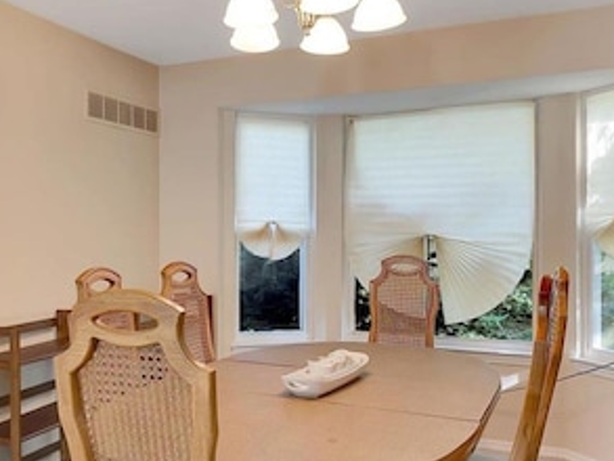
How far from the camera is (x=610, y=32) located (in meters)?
3.77

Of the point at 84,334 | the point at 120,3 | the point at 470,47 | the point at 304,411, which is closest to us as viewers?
the point at 84,334

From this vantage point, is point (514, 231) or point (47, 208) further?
point (514, 231)

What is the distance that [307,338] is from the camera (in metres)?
4.77

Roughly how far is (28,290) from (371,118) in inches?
103

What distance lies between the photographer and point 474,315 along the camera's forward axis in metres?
4.52

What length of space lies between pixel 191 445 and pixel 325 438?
579 mm

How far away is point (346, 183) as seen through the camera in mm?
4783

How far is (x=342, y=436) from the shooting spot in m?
1.82

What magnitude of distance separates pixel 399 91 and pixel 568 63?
0.87 metres

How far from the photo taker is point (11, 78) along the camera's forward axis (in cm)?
322

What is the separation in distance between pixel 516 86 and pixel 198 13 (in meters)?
1.87

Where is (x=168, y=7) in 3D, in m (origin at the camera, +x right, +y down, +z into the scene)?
(-0.72, -1.14, 3.43)

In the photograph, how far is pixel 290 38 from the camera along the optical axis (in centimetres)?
416

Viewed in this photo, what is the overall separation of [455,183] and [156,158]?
1.98m

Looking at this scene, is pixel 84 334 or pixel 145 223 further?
pixel 145 223

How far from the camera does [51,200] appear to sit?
3.47 meters

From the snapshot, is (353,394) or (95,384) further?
(353,394)

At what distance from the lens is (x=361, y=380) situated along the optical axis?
2555 mm

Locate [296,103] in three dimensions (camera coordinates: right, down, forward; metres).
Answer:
(-0.09, -0.81, 4.42)

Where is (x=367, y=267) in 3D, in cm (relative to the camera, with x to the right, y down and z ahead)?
(39, 26, 468)

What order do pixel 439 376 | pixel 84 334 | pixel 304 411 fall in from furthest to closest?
pixel 439 376, pixel 304 411, pixel 84 334

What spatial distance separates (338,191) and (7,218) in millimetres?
2360
